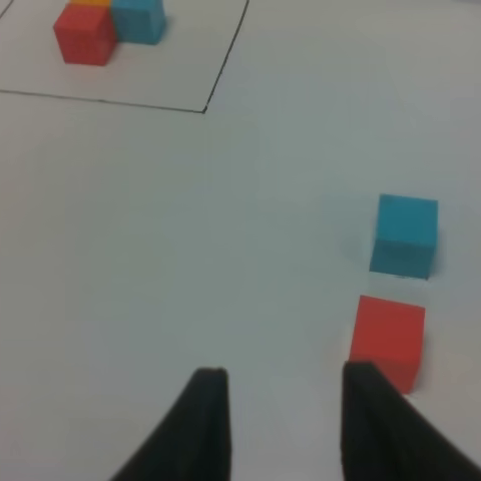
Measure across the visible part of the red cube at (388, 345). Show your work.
Real span ~ 3.9 cm
Edges: (353, 339), (422, 352)
Span in pixels = sqrt((422 - 353)**2 + (352 - 339)**2) = 70 px
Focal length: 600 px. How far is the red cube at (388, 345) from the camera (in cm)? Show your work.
Distance from the camera = focal length * real span / span in pixels = 600 * 3.9 / 70 = 33.4 cm
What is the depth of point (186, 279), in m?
0.43
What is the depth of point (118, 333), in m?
0.40
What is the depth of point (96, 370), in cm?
38.5
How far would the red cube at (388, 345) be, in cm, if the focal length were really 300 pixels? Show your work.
Distance from the camera = focal length * real span / span in pixels = 300 * 3.9 / 70 = 16.7 cm
